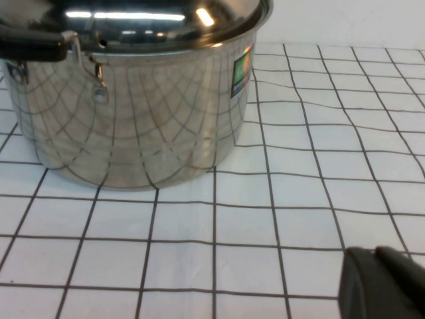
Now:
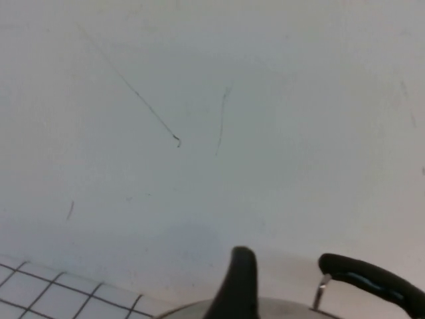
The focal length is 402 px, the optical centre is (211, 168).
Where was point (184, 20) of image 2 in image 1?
out of view
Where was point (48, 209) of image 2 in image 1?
out of view
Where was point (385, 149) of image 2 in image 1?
out of view
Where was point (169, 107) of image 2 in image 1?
out of view
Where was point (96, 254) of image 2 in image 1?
out of view
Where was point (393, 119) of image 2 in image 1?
out of view
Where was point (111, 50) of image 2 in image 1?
out of view
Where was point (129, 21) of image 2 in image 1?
out of view
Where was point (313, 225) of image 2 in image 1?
out of view
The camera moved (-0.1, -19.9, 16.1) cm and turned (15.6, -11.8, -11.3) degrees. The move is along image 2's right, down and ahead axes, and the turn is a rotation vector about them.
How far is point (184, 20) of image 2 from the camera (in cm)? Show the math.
Same point in image 1: out of view, so can't triangulate
Depth by eye: about 29.6 cm
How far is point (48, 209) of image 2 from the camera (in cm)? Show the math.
Same point in image 1: out of view, so can't triangulate
Depth by eye: about 42.1 cm
